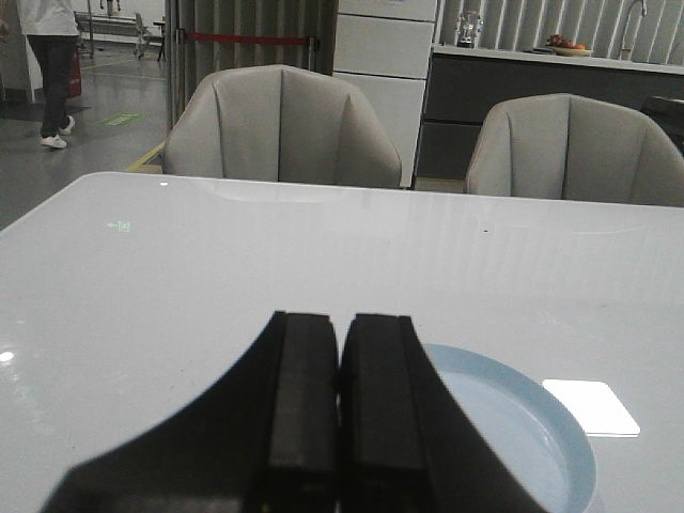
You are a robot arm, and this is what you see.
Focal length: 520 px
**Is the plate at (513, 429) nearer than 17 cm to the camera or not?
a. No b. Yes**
a. No

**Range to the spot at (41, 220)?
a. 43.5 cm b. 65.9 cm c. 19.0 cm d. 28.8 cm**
b. 65.9 cm

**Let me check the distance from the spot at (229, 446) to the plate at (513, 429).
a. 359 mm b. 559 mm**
a. 359 mm

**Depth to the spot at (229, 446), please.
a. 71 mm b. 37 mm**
a. 71 mm

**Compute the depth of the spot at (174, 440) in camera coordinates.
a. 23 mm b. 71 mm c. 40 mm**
b. 71 mm

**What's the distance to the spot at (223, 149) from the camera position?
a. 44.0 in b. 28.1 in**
a. 44.0 in

